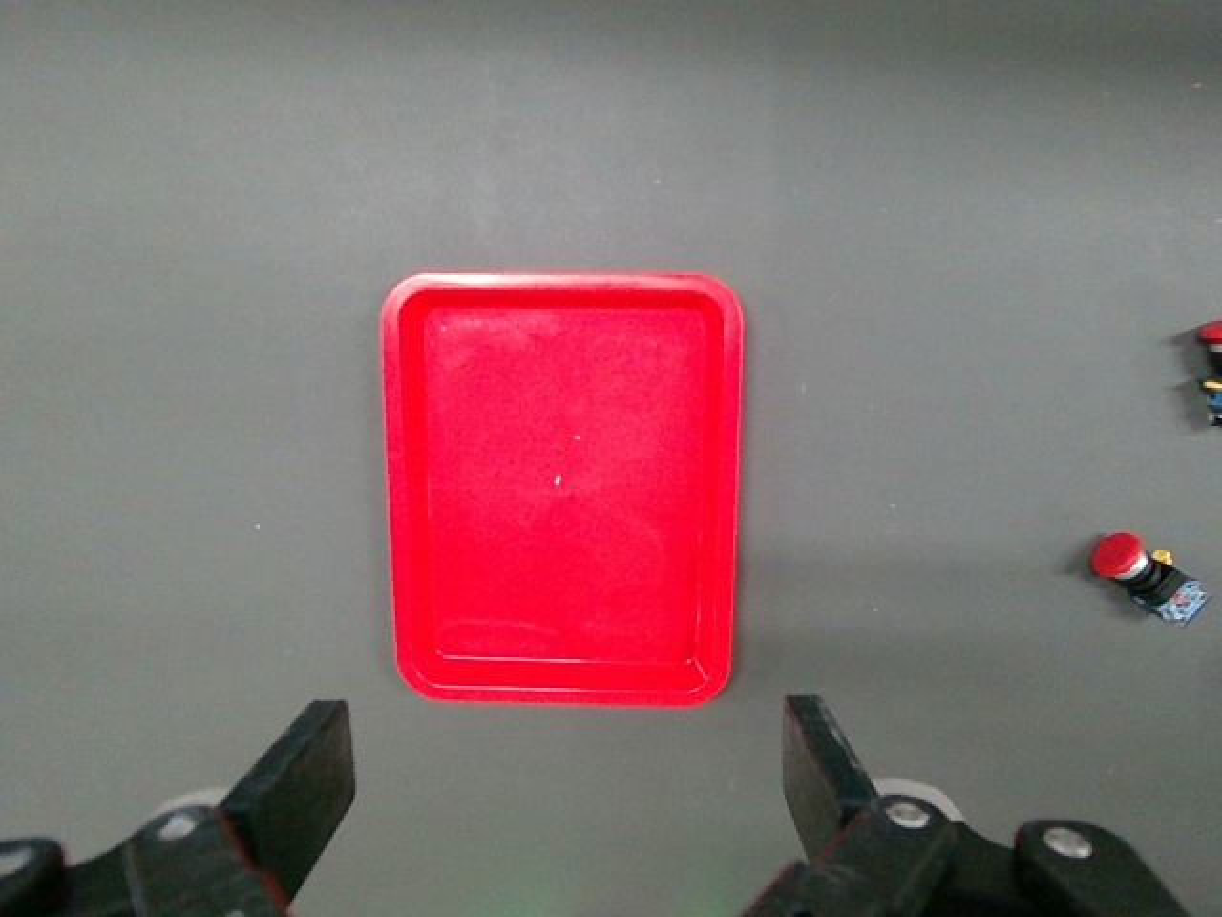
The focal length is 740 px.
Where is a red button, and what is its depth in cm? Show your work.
Pixel: (1121, 549)
Opposite edges: (1097, 574), (1135, 536)
Size in the image = √((1135 - 1097)² + (574 - 536)²) = 54 px
Actual size ≈ 3.9 cm
Distance = focal length · actual size / size in the image = 740 · 3.9 / 54 = 53.4 cm
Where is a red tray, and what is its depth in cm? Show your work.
Pixel: (562, 405)
Opposite edges: (562, 276), (562, 702)
Size in the image = 702 - 276 = 426 px
Actual size ≈ 32.9 cm
Distance = focal length · actual size / size in the image = 740 · 32.9 / 426 = 57.2 cm
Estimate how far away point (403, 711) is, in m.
0.621
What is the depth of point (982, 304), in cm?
55.0
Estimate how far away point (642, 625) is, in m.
0.599
